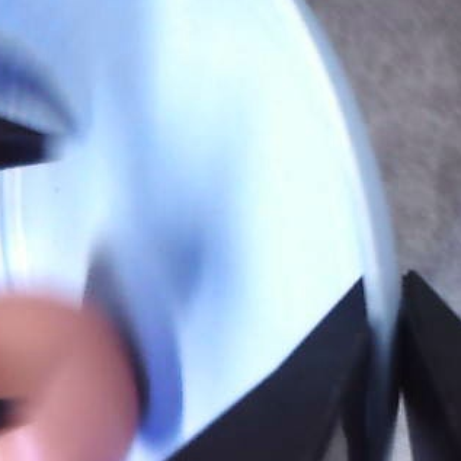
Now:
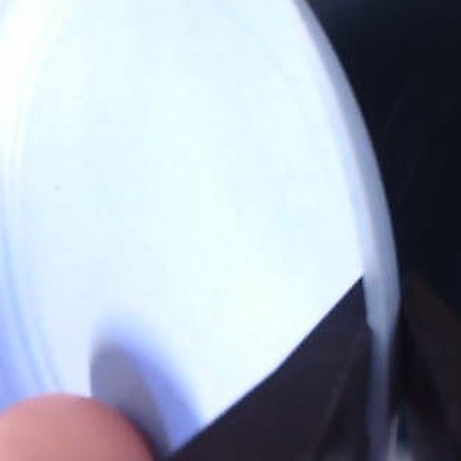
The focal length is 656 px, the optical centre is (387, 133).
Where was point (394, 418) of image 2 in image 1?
on the gripper
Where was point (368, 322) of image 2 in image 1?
on the gripper
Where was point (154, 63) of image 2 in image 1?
out of view
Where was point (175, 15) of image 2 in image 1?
out of view
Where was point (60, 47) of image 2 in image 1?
out of view
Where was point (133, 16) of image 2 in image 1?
out of view
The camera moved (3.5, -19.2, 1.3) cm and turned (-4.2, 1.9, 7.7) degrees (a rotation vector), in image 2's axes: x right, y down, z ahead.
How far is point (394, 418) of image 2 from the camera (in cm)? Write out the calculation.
Match in image 1: it moves with the camera, so can't triangulate
Depth ~ 9.9 cm
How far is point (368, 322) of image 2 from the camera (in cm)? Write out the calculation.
Match in image 1: it moves with the camera, so can't triangulate
Depth ~ 10.0 cm
